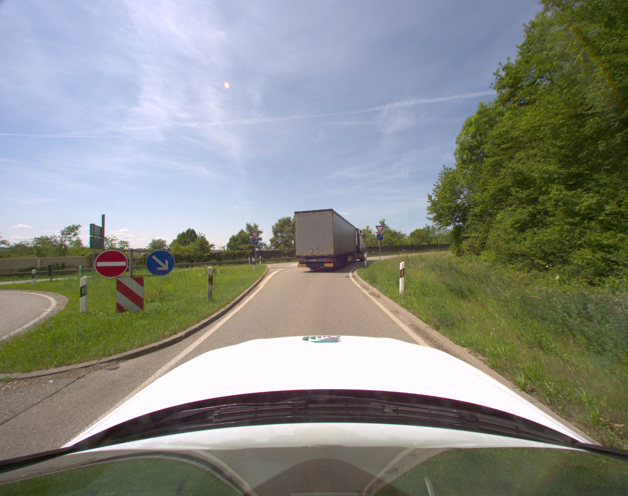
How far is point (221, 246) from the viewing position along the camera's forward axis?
40.0 m

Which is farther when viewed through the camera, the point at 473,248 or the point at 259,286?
the point at 473,248

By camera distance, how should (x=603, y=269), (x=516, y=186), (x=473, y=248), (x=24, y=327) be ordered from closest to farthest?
(x=24, y=327) → (x=603, y=269) → (x=516, y=186) → (x=473, y=248)

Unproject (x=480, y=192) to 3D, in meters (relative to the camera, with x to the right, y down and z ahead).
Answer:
(12.42, -4.08, 18.06)

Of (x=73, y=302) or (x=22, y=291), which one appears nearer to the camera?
(x=73, y=302)

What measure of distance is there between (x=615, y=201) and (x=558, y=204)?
126 centimetres

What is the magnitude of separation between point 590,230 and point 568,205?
1.05 meters

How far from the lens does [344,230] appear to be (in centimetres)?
1905

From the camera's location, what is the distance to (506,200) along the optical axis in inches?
571

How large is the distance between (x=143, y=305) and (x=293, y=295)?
13.2 feet

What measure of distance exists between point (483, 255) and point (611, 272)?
8.80 meters

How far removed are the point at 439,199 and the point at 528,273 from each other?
15972 millimetres

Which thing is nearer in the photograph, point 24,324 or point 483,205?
point 24,324

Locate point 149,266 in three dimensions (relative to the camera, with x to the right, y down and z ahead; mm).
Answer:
(-3902, 451, 5413)

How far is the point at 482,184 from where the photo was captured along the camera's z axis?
55.3 ft

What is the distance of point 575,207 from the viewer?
765cm

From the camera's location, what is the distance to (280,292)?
27.6 feet

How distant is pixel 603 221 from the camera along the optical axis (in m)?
7.37

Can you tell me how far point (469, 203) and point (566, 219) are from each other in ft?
48.5

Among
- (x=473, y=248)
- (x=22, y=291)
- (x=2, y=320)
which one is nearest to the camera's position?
(x=2, y=320)

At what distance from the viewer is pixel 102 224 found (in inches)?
665

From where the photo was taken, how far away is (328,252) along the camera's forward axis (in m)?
14.6

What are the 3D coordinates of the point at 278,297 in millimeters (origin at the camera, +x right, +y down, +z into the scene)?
(-1281, 1591, 7464)
